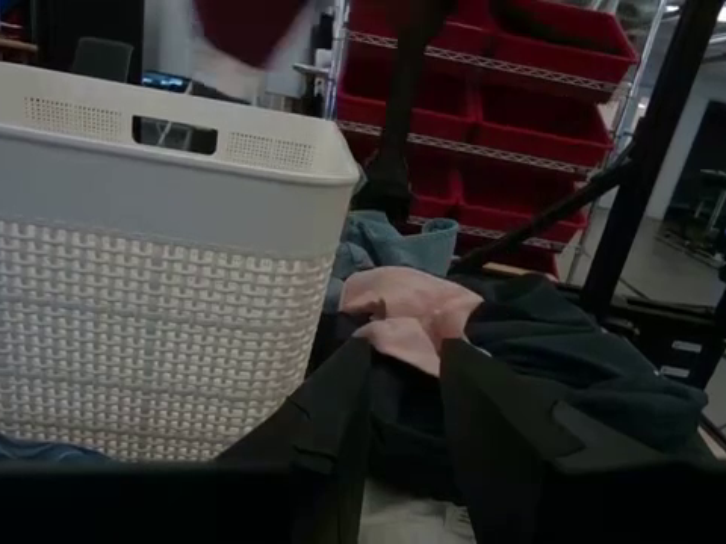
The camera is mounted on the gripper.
Along the camera's viewing axis, the surface at (x=282, y=219) is 141 mm out.
For the surface at (x=41, y=35) versus the surface at (x=477, y=511), the deeper object is the surface at (x=41, y=35).
When the surface at (x=667, y=112) and the surface at (x=214, y=434) are compared by camera distance, the farther is the surface at (x=667, y=112).
From where the picture was taken, the surface at (x=97, y=117) is about 458 mm away.
The 3D distance between the surface at (x=282, y=219) and the surface at (x=214, y=434) comes to 80 mm.
Going straight from the surface at (x=97, y=117) to the surface at (x=206, y=260) covers 401 mm.
